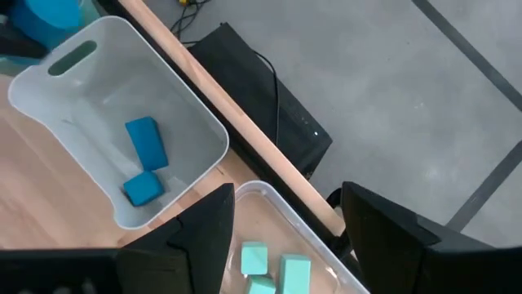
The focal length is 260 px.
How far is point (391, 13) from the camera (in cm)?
140.4
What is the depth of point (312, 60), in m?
1.300
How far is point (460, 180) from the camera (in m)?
1.317
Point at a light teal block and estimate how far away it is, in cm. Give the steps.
Position in the image: (296, 264)
Edge pixels: (279, 273), (310, 274)
Size in the image = sqrt((310 - 279)^2 + (274 - 273)^2) = 31 px
True size ≈ 3.5 cm
Depth = focal length * true size / size in the image = 260 * 3.5 / 31 = 29.4 cm
